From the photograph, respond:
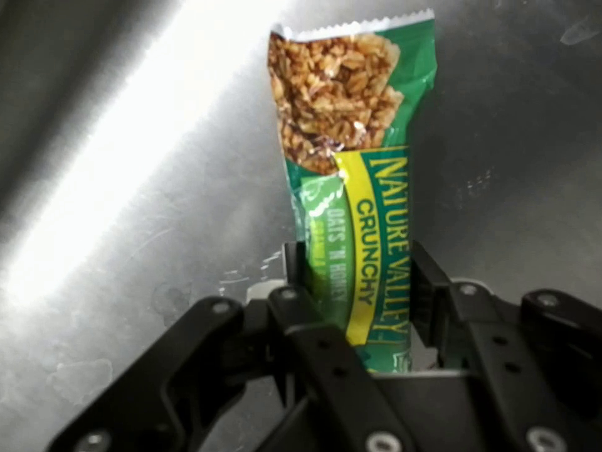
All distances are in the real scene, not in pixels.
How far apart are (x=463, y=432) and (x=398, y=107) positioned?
0.282 feet

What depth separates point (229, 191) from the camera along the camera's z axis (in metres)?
0.195

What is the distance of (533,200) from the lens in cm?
19.0

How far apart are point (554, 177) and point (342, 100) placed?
0.345 ft

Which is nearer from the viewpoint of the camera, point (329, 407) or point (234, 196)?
point (329, 407)

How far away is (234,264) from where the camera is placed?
20.4 centimetres

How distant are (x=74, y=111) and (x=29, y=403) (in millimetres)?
152

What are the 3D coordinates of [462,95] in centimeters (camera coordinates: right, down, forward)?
(6.2, -5.0, 18.0)

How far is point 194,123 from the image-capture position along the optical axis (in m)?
0.188

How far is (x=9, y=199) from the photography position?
0.649ft

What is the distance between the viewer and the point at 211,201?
0.197 metres

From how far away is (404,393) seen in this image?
9.1cm

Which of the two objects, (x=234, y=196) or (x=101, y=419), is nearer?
(x=101, y=419)

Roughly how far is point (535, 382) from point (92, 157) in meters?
0.181

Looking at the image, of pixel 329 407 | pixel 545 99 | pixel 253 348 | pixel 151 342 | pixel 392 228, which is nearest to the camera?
pixel 329 407

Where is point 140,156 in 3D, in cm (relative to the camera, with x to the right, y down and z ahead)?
(-6.9, -3.0, 19.3)

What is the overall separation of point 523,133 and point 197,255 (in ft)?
0.469

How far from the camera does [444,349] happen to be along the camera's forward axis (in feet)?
0.424

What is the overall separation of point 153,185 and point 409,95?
0.380 feet

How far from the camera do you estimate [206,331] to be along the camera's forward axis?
0.108 meters

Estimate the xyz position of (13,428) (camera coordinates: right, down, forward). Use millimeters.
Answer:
(-149, 105, 229)

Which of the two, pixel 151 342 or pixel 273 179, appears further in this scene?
pixel 151 342

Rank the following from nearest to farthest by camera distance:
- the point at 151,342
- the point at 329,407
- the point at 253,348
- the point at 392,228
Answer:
the point at 329,407 < the point at 253,348 < the point at 392,228 < the point at 151,342
